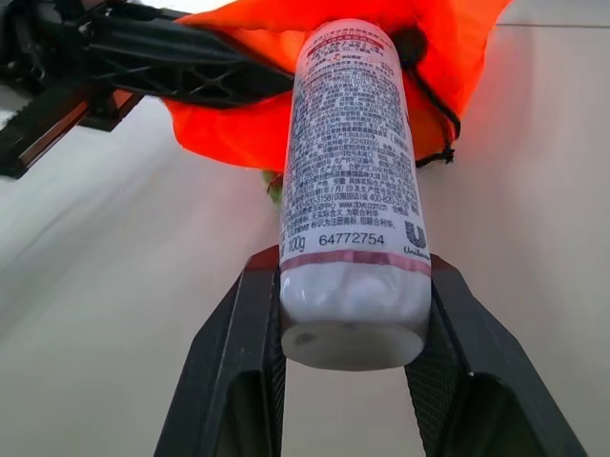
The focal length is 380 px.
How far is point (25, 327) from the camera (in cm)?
21.5
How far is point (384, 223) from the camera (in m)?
0.069
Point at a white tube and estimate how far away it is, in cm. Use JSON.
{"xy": [353, 181], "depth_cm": 7.3}
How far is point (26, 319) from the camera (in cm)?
21.9
